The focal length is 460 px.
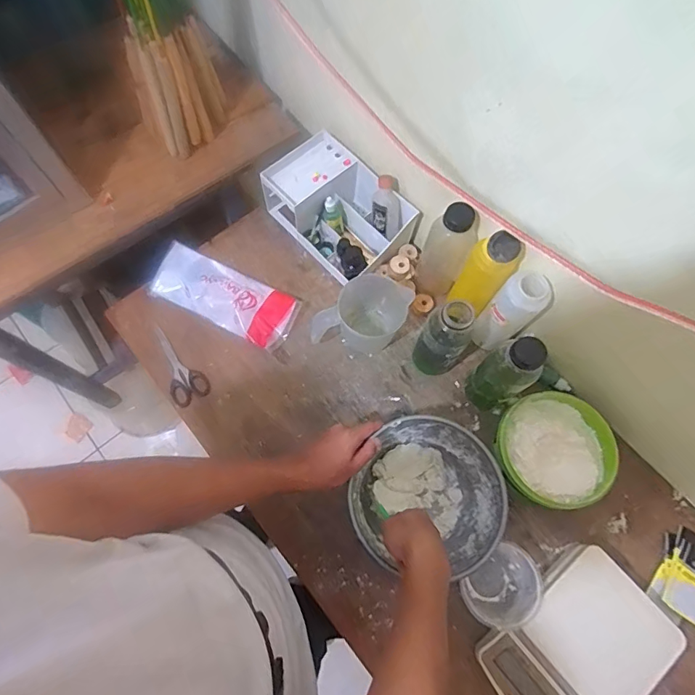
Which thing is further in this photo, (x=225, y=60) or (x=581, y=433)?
(x=225, y=60)

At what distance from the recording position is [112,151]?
78.4 centimetres

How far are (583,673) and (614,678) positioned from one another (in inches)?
1.32

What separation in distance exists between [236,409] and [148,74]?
20.44 inches

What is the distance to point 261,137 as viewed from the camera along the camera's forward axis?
0.79 meters

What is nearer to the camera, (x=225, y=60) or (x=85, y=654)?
(x=85, y=654)

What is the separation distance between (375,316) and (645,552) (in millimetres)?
511

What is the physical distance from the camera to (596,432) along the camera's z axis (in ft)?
2.26

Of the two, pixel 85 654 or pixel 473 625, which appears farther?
pixel 473 625

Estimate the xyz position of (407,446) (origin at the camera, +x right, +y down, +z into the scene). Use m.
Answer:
(0.086, 0.147, 0.692)

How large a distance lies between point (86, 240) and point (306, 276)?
0.36m

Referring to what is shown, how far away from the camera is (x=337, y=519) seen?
66.7 cm

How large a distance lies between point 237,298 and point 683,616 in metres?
0.77

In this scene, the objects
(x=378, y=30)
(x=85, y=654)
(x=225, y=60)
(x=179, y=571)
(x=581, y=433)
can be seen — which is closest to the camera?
(x=85, y=654)

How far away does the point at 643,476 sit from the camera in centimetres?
71.5

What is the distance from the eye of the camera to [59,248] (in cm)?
71.3

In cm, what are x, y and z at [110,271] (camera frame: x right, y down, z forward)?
(-60.2, -19.3, 113.4)

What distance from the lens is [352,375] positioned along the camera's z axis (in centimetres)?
74.6

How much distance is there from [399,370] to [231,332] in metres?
0.28

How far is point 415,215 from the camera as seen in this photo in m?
0.74

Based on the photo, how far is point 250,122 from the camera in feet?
2.62

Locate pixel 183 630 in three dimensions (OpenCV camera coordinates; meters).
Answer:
(-0.119, 0.204, 0.328)

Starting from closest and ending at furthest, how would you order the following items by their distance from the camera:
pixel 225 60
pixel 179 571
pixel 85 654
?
pixel 85 654 < pixel 179 571 < pixel 225 60
